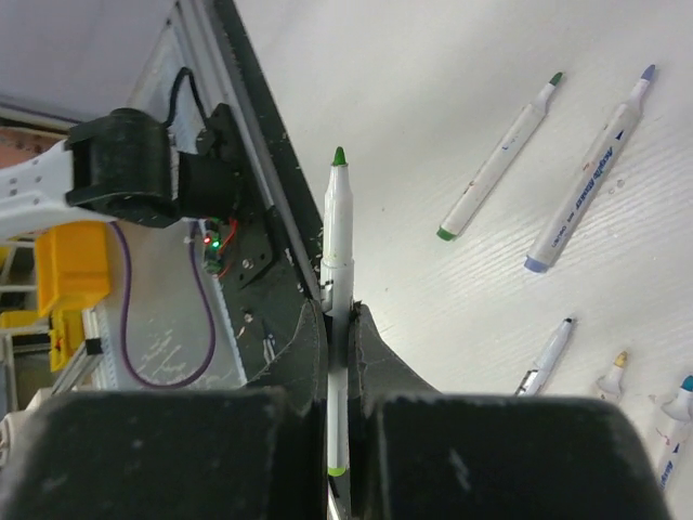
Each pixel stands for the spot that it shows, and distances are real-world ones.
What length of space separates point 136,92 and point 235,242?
0.381 metres

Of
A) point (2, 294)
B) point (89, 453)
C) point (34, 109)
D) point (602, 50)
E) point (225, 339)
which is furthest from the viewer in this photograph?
point (2, 294)

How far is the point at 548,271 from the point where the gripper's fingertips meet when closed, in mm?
141

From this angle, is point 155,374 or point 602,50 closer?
point 602,50

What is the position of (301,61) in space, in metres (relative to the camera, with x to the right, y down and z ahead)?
(-0.041, -0.181, 0.382)

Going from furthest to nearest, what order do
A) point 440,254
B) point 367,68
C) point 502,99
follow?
1. point 367,68
2. point 440,254
3. point 502,99

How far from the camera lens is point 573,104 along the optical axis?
8.87 inches

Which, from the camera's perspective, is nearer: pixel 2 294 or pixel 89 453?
pixel 89 453

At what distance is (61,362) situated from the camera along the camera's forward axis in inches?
113.58

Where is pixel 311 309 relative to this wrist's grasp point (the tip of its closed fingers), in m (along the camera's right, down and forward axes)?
(-0.009, -0.002, -0.019)

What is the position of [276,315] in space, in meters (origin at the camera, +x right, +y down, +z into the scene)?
(-0.064, 0.050, 0.390)

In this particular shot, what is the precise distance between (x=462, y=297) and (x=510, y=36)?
0.524 ft

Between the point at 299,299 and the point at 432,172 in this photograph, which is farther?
the point at 299,299

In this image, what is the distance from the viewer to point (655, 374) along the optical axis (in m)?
0.198

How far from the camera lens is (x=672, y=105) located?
0.196 metres

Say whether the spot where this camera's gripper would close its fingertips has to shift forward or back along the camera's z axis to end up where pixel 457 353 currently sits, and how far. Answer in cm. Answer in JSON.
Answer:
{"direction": "forward", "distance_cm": 12.0}

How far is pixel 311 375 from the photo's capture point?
84mm

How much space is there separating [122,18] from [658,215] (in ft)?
2.092

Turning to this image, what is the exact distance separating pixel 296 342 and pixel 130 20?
2.057 ft

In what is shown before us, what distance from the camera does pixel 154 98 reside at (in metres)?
0.596

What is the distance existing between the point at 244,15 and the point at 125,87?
0.975ft

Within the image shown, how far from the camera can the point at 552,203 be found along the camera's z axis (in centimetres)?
23.2

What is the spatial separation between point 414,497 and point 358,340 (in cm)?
7.5

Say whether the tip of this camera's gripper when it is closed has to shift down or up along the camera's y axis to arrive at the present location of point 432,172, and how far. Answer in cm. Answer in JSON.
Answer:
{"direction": "up", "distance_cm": 7.6}

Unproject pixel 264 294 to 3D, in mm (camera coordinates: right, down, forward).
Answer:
(-78, 31, 403)

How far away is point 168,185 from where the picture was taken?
344 millimetres

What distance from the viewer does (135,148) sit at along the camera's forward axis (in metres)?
0.328
